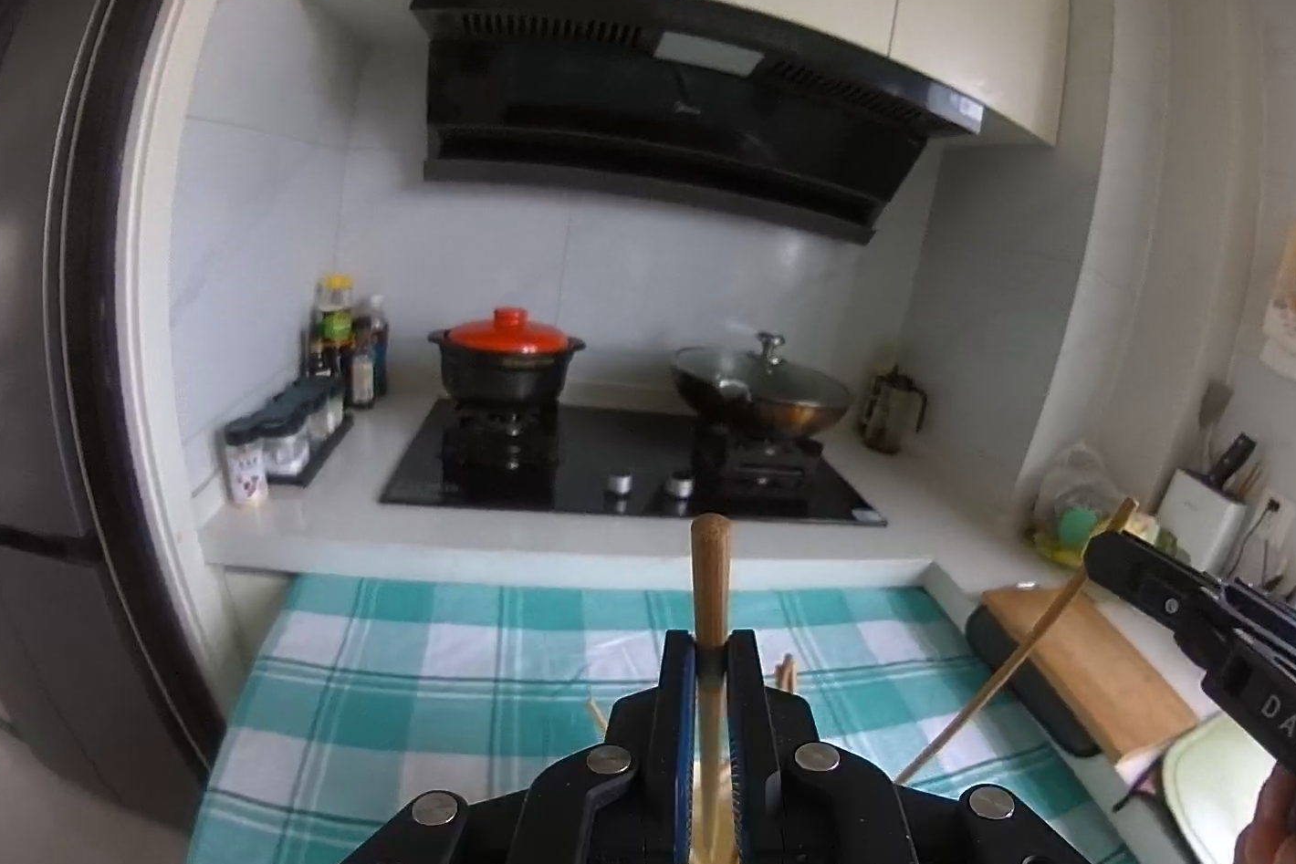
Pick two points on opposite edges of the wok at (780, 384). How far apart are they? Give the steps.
True span: about 29.9 cm
Edges: (673, 377), (849, 390)
Span in pixels = sqrt((849 - 673)^2 + (390 - 377)^2) = 176 px
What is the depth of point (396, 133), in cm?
79.6
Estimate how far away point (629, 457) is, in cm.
91.8
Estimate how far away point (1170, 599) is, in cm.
12.6
